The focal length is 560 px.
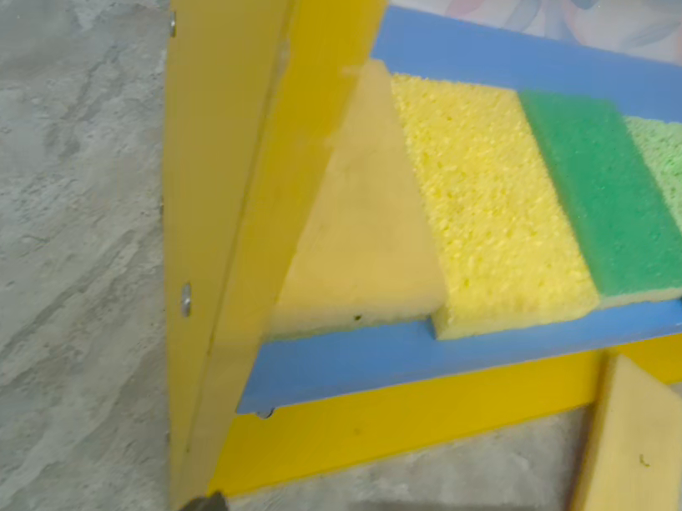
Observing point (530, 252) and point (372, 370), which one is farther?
point (530, 252)

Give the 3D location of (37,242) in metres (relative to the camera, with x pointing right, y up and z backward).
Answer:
(-0.154, 0.009, -0.360)

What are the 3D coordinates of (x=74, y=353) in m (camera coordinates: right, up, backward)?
(-0.126, -0.044, -0.336)

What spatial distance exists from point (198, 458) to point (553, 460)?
0.235 meters

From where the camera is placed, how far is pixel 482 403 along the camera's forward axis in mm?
356

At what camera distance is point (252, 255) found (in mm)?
122

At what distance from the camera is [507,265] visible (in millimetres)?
225

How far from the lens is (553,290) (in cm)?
22.4

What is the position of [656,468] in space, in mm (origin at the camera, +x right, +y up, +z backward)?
(208, -135, -343)

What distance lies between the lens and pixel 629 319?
247 mm

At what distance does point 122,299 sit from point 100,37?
0.628 ft

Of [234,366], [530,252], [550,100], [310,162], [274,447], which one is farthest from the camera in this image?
[274,447]

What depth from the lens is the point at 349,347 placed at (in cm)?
20.9

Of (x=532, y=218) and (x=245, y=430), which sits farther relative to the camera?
(x=245, y=430)

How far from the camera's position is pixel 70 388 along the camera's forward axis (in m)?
0.328

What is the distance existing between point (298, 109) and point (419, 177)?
153mm

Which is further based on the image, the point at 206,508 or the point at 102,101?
the point at 102,101

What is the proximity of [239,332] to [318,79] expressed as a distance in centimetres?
8.1

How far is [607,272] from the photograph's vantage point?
0.231 meters

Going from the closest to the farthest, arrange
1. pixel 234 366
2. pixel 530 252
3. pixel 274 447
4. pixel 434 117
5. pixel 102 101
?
pixel 234 366 → pixel 530 252 → pixel 434 117 → pixel 274 447 → pixel 102 101

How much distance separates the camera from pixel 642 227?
0.251 meters

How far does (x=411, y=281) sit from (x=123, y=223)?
8.94 inches

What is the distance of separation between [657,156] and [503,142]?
0.339 ft
